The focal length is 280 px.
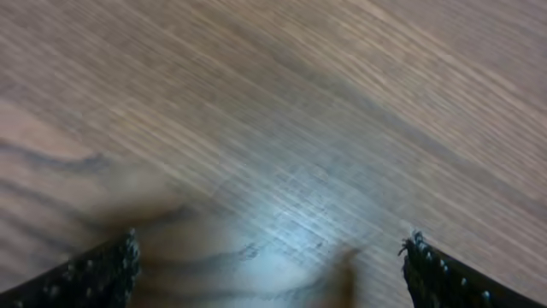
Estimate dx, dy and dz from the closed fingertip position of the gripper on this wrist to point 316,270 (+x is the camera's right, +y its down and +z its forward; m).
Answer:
(0.018, 0.014, 0.018)

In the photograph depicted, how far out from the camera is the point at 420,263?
0.087 m

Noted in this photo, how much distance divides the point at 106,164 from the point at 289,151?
0.076 m

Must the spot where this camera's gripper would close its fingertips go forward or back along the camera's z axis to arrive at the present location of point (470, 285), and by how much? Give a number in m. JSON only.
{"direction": "back", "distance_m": 0.030}

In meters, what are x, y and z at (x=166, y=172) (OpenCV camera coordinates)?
(-0.044, 0.007, 0.113)

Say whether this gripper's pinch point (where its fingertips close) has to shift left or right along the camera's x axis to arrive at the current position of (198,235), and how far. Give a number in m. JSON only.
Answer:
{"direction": "left", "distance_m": 0.028}

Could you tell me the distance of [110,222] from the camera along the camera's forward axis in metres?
0.102

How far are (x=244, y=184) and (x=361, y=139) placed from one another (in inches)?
2.49

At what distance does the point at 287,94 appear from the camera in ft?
0.451

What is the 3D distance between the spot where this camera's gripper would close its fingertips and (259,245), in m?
0.017

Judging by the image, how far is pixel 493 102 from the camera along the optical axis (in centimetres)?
17.1

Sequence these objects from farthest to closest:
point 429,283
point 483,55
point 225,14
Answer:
1. point 483,55
2. point 225,14
3. point 429,283

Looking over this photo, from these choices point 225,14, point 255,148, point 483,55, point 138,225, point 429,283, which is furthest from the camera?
point 483,55

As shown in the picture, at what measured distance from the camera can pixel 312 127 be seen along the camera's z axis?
0.442 ft

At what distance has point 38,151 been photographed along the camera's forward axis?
105 mm

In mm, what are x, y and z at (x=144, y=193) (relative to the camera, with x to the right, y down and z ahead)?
(-51, 15, 108)

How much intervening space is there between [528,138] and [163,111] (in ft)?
0.684

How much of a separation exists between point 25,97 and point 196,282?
0.328 ft

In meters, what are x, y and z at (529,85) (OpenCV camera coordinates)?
(0.171, -0.047, 0.184)

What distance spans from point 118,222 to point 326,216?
0.272 ft

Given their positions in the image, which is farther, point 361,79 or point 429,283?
point 361,79

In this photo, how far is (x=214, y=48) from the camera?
0.450 feet

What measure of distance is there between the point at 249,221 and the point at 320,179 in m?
0.037

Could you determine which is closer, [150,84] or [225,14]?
[150,84]

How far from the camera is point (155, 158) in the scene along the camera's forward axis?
4.47 inches

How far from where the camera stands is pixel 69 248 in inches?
3.80

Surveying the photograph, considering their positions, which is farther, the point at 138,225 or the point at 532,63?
the point at 532,63
